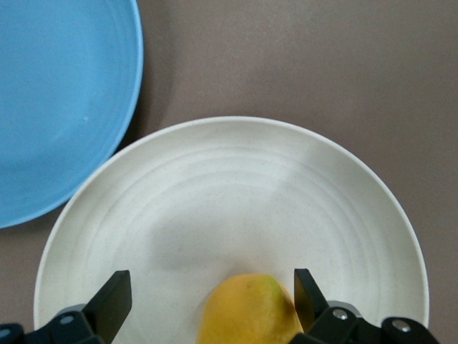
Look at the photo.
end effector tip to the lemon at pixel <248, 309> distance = 32 mm
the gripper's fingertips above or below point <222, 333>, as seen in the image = above
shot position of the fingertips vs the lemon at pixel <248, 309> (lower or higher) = higher
